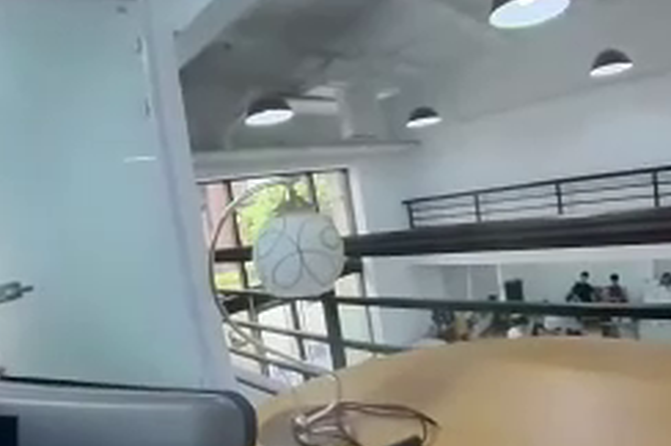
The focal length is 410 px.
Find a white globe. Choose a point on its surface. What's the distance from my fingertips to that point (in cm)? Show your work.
Where the fingertips would meet: at (303, 441), depth ≈ 10.7 cm
White globe: at (298, 254), depth ≈ 54.2 cm
Forward = object depth - fingertip depth = 54.2 - 10.7 = 43.5 cm
Right of the fingertips ≈ -3.4 cm
Down from the fingertips ≈ -4.2 cm
Distance = √(forward² + right² + down²) = √(43.5² + (-3.4)² + (-4.2)²) = 43.8 cm
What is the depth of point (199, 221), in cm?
193.7
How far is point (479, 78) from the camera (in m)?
5.475
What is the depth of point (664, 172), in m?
4.483
